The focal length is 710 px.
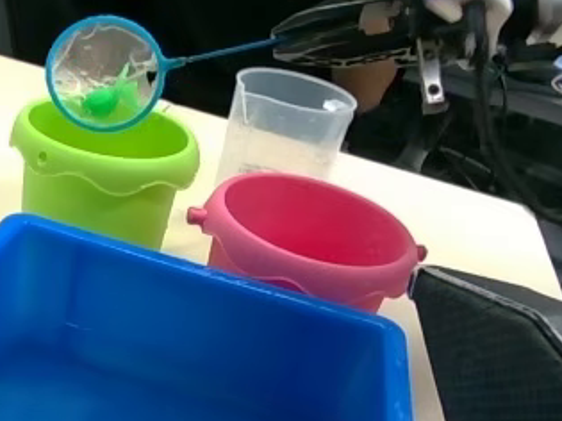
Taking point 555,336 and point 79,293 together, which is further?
point 79,293

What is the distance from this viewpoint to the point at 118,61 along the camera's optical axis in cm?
39.5

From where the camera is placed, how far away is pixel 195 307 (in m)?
0.318

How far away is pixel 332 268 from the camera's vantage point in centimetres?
33.3

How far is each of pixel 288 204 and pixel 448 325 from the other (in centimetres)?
30.5

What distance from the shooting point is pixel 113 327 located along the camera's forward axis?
323 mm

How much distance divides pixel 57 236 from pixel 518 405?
267 millimetres

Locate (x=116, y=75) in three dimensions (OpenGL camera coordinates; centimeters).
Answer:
(-9.5, 7.8, -39.8)

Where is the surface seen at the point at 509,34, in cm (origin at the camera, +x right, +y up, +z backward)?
(12.1, 9.5, -40.8)

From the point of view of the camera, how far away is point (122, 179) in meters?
0.369

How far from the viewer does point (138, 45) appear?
388mm

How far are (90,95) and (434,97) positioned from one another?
0.192m

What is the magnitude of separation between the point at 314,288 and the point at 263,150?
137 millimetres

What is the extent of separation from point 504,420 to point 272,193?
0.321 m

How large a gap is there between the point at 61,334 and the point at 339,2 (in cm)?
23.9

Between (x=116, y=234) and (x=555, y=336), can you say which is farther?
(x=116, y=234)

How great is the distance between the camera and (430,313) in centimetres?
10.1

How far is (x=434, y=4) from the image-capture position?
382mm

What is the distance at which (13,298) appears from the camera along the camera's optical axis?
0.310m

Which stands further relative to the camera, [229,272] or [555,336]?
[229,272]

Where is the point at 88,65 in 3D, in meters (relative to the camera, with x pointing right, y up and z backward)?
(-0.112, 0.084, -0.397)
